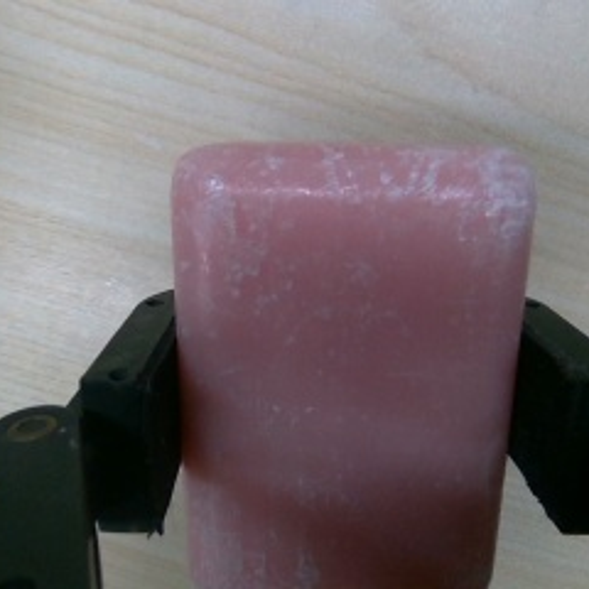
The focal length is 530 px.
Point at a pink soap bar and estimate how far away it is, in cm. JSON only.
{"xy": [352, 246], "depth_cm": 7.1}
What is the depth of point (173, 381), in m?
0.082
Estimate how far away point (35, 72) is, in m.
0.115
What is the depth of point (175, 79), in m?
0.114
